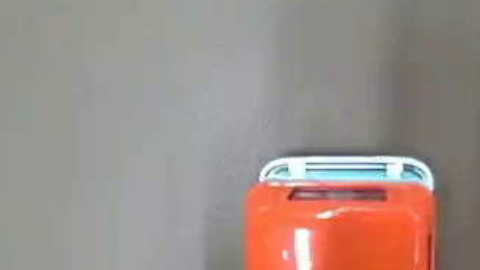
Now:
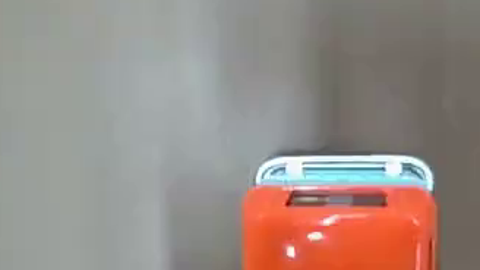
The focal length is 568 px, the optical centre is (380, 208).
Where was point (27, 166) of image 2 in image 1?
out of view
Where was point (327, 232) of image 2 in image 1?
moved
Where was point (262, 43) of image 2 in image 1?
out of view
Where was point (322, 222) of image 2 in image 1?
moved
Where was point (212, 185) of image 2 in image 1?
out of view
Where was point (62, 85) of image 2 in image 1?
out of view
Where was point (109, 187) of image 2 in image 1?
out of view
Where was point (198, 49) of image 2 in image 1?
out of view
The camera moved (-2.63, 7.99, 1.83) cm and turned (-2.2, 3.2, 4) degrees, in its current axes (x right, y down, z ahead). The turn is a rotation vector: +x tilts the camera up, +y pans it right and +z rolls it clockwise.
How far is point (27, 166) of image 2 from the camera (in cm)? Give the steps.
In image 1: out of view, so can't triangulate
Depth ~ 16.0 cm
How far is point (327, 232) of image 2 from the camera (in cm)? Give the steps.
In image 1: it moved, so can't triangulate
Depth ~ 11.5 cm
